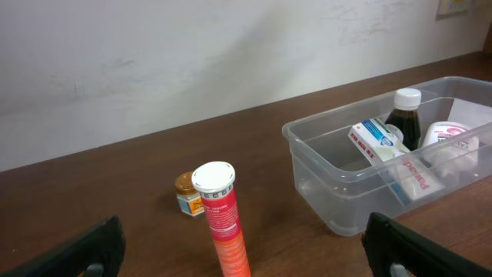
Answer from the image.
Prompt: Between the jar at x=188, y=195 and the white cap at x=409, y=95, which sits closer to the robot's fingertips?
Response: the jar

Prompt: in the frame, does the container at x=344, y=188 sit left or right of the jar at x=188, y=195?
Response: right

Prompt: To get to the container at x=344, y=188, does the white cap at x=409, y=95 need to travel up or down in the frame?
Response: down

